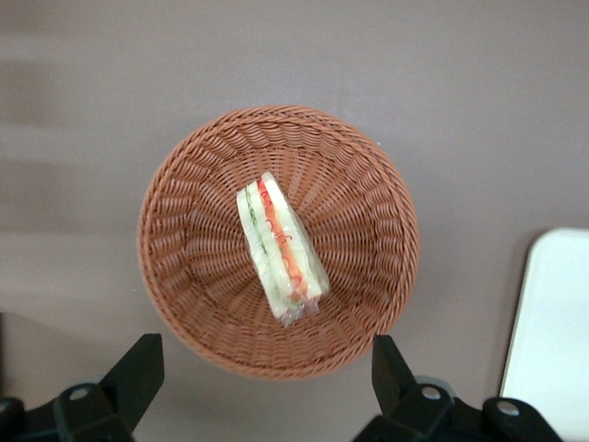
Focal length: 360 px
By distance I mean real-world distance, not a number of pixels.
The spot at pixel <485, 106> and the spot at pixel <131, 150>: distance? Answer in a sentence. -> Going straight from the spot at pixel <485, 106> to the spot at pixel <131, 150> covers 402 mm.
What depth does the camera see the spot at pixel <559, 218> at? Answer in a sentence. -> The spot at pixel <559, 218> lies at roughly 409 mm from the camera.
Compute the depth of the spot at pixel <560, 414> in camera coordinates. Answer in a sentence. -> The distance from the camera to the spot at pixel <560, 414> is 450 mm.
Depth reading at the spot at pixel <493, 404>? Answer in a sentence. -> The range from the camera to the spot at pixel <493, 404> is 97 mm.
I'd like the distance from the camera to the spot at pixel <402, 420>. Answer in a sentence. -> From where the picture was taken, the spot at pixel <402, 420> is about 89 mm away.
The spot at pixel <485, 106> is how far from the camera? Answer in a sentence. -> From the lens, the spot at pixel <485, 106> is about 390 mm away.
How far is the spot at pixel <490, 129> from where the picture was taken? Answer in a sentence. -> Measured from the camera, the spot at pixel <490, 129> is 394 mm away.
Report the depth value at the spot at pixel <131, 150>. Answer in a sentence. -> The spot at pixel <131, 150> lies at roughly 411 mm from the camera.
